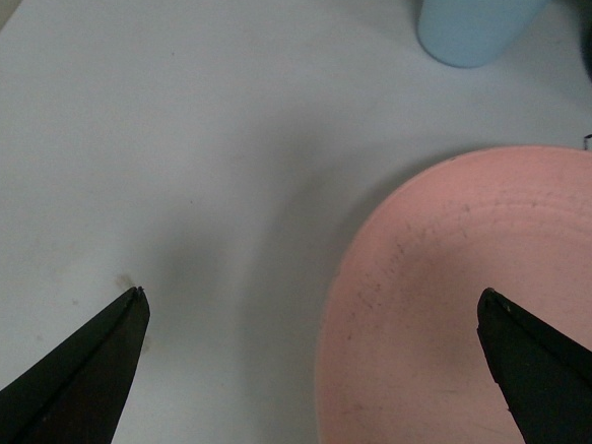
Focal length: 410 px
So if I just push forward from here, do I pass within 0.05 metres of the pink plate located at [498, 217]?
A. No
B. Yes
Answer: A
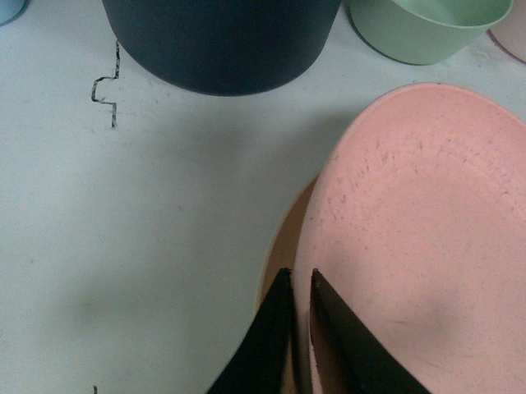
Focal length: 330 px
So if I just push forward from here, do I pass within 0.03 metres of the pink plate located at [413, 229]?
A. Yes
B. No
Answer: B
